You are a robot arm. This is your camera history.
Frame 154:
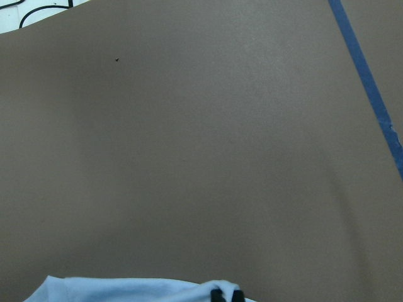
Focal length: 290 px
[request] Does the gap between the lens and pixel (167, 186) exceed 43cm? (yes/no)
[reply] No.
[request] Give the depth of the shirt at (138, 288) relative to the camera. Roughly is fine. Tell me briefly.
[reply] Roughly 25cm.
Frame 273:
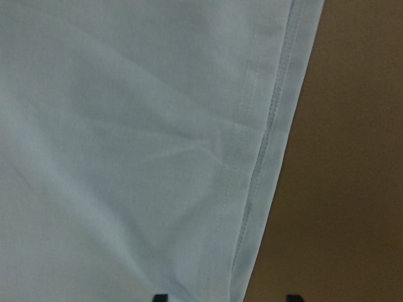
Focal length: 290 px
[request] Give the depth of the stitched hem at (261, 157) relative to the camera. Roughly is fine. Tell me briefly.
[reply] The depth is 19cm.
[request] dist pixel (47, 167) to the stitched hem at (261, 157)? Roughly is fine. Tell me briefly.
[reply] About 13cm, straight-line.
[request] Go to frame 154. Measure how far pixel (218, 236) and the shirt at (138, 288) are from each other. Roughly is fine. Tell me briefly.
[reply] Best guess: 8cm.
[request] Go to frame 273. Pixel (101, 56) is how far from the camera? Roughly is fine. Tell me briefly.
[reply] About 18cm from the camera.
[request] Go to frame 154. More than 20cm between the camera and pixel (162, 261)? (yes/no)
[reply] Yes.
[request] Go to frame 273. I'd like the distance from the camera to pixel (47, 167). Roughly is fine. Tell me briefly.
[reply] 18cm or so.
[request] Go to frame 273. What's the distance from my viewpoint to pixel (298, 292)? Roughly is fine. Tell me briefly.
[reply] 19cm.
